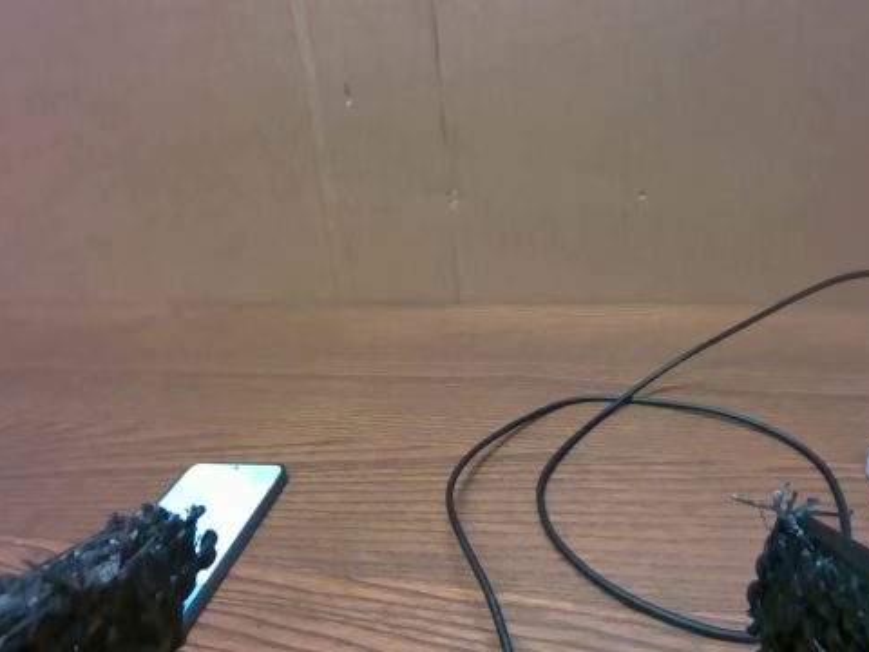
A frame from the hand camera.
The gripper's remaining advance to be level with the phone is 23.5cm.
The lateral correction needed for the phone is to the left.
